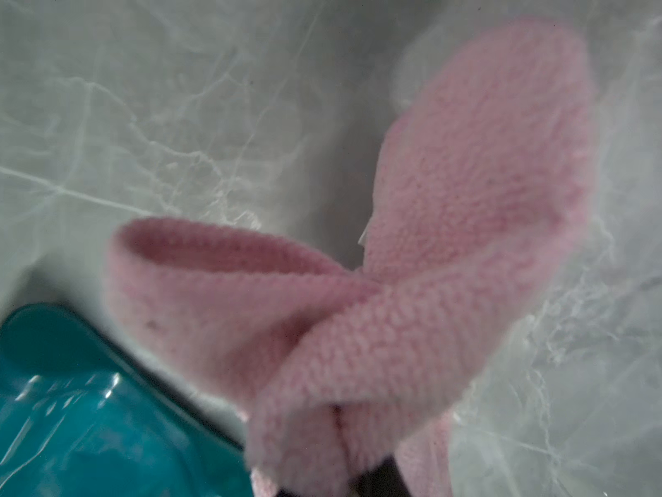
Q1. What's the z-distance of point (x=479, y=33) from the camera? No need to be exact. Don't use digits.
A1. ten centimetres

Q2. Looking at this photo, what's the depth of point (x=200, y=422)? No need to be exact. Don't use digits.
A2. eighteen centimetres

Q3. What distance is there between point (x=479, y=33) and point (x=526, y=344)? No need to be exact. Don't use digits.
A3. fourteen centimetres

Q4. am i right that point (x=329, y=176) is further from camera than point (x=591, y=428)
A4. nope

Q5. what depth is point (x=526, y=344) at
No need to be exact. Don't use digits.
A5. fifteen centimetres

